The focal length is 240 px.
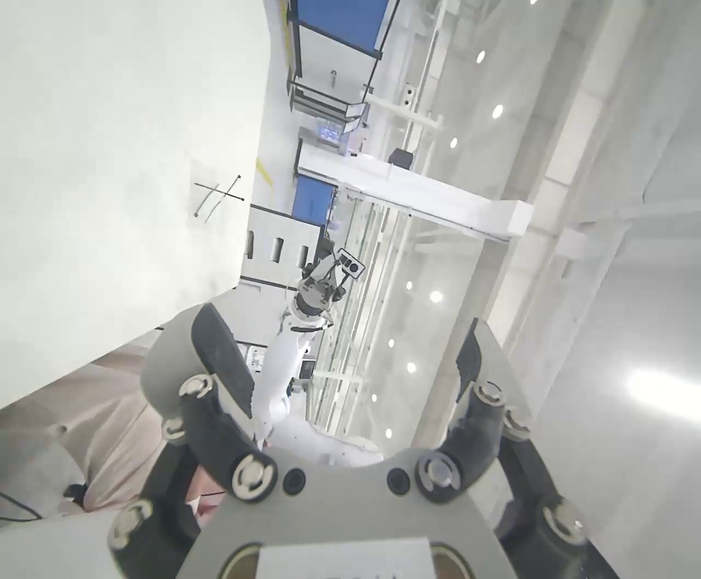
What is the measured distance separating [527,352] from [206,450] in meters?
3.342

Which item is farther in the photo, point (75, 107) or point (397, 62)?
point (397, 62)

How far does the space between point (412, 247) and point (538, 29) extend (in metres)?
2.855

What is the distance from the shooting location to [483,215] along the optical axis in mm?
3067

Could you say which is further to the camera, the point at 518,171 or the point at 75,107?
the point at 518,171

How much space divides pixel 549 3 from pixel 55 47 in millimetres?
4735

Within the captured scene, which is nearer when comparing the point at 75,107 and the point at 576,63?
the point at 75,107

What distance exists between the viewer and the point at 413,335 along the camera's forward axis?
13.061 ft

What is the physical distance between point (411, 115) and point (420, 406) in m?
4.267

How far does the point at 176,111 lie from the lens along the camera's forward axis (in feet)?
0.978

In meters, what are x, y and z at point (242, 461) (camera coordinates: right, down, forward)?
(-0.025, 0.042, 0.061)

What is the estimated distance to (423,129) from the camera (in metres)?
3.826

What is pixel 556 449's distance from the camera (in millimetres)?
2186

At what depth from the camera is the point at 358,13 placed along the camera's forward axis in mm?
1515

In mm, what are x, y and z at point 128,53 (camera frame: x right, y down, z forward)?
(-187, -209, 214)

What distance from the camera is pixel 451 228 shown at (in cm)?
362.0

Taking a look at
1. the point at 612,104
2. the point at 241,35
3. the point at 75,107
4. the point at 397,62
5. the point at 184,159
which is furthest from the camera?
the point at 397,62

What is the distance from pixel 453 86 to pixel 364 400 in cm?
551.9

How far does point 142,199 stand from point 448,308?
11.965 feet

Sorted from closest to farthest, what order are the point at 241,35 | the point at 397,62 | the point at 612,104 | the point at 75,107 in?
1. the point at 75,107
2. the point at 241,35
3. the point at 612,104
4. the point at 397,62

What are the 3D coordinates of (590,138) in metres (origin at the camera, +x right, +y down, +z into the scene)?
(2.565, -1.588, 2.512)

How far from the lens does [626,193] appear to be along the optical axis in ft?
7.253

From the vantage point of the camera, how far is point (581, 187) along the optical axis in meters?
2.540
